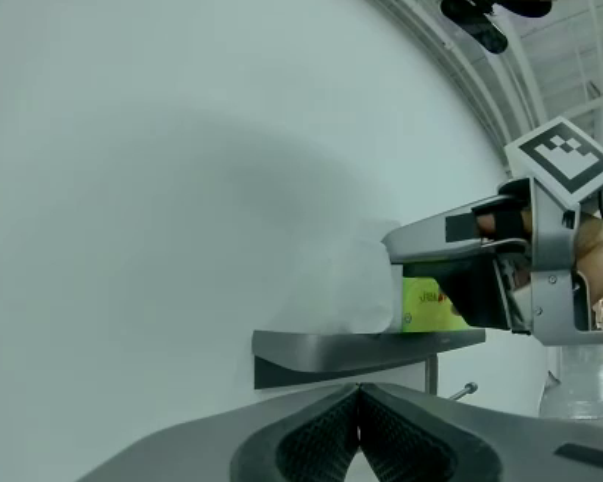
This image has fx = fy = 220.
- Estimate the distance between the camera and the surface at (x=500, y=235).
A. 239 mm B. 110 mm C. 51 mm
- B
- What's the range from the camera to the shelf at pixel (x=356, y=350)?
A. 114 mm B. 232 mm C. 163 mm D. 80 mm
- A
- how far between the surface at (x=324, y=78) and the shelf at pixel (x=356, y=350)
A. 407 mm B. 838 mm
- A
- what depth is the surface at (x=521, y=388) at
A. 517 mm B. 1097 mm
- A
- Of the surface at (x=200, y=207) and the surface at (x=477, y=243), which one is farther from the camera?
A. the surface at (x=200, y=207) B. the surface at (x=477, y=243)
- A
